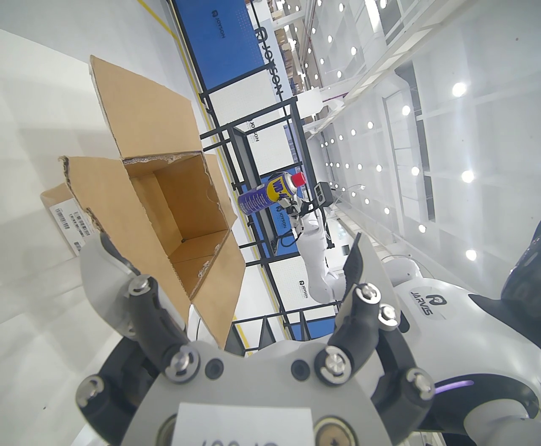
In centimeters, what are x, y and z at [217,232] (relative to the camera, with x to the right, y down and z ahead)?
(-12.1, 1.7, 60.0)

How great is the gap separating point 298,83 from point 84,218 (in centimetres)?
581.8

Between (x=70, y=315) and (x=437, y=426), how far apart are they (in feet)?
2.074

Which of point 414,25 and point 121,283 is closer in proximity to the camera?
point 121,283

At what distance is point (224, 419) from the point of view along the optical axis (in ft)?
0.157

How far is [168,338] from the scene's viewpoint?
0.068 meters

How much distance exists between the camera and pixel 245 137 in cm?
133.6

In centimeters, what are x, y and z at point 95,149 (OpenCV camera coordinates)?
(-33.4, -15.8, 39.7)

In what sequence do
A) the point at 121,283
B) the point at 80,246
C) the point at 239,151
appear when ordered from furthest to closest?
the point at 239,151 > the point at 80,246 > the point at 121,283

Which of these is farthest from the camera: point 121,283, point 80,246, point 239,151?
point 239,151

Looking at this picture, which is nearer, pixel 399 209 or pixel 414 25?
pixel 414 25

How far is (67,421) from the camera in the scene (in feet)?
0.747

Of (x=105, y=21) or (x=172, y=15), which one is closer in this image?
(x=105, y=21)

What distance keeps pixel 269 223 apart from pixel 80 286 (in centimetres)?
112.0

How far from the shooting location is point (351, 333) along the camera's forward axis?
67 millimetres

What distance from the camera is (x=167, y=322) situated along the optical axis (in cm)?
7.3

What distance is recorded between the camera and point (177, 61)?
2.483m

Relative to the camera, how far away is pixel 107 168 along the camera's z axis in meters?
0.205

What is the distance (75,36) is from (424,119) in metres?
5.422

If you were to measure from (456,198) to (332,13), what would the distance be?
4.674 meters

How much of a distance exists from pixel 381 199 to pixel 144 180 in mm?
6060

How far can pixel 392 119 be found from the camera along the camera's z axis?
170.93 inches

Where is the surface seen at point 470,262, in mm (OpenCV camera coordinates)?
(4322, 720, 3838)
